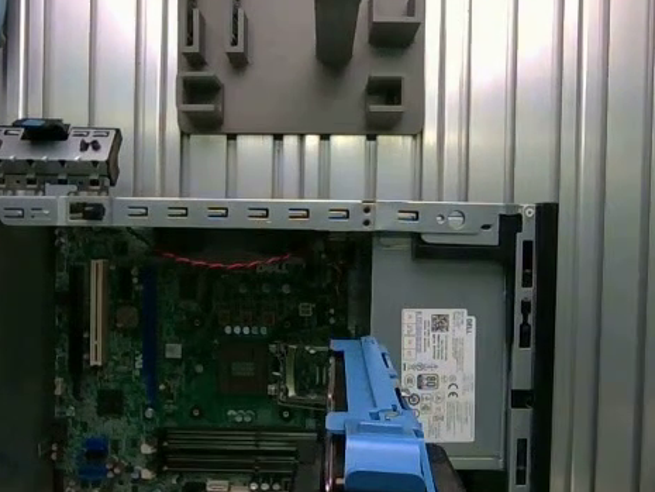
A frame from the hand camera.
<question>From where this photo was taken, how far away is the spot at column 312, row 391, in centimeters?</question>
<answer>45.4</answer>
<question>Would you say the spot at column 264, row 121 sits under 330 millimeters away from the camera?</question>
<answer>no</answer>
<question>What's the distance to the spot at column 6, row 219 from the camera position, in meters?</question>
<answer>0.304</answer>
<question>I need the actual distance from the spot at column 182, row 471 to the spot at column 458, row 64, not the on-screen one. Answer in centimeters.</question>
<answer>41.4</answer>
